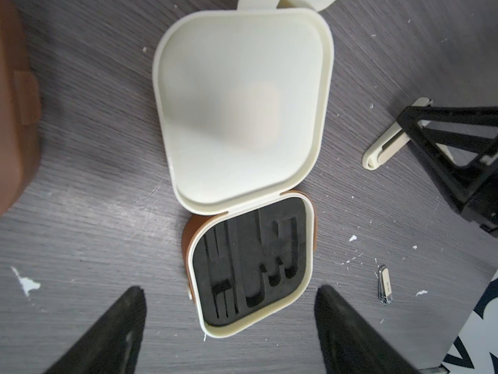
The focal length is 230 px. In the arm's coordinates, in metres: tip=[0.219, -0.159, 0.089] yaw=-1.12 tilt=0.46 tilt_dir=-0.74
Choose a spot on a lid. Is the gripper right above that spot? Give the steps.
Lid: pixel (243, 65)
Spot straight below the gripper: (179, 215)
Error right in the picture ~ 0.034 m
Error up in the picture ~ 0.088 m
Picture right, in the arm's axes = (cos(yaw), sin(yaw)) = (cos(-1.12), sin(-1.12)) = (0.436, -0.900)
Picture up, in the arm's axes = (-sin(yaw), cos(yaw)) = (0.900, 0.436)
Move = error right * picture right + error up * picture up = 0.034 * (0.436, -0.900) + 0.088 * (0.900, 0.436) = (0.094, 0.008) m
Goal = tip + move = (0.219, -0.159) + (0.094, 0.008) = (0.313, -0.151) m
Length of the move = sqrt(0.094**2 + 0.008**2) = 0.094 m
Lined up (within 0.02 m)? 0.094 >= 0.02, so no
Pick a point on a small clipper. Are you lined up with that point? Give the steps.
Small clipper: pixel (384, 293)
Spot straight below the gripper: (179, 215)
Error right in the picture ~ 0.257 m
Error up in the picture ~ -0.160 m
Picture right, in the arm's axes = (cos(yaw), sin(yaw)) = (cos(-1.12), sin(-1.12)) = (0.436, -0.900)
Picture up, in the arm's axes = (-sin(yaw), cos(yaw)) = (0.900, 0.436)
Move = error right * picture right + error up * picture up = 0.257 * (0.436, -0.900) + (-0.160) * (0.900, 0.436) = (-0.032, -0.301) m
Goal = tip + move = (0.219, -0.159) + (-0.032, -0.301) = (0.187, -0.460) m
Length of the move = sqrt((-0.032)**2 + (-0.301)**2) = 0.303 m
Lined up (within 0.02 m)? 0.303 >= 0.02, so no
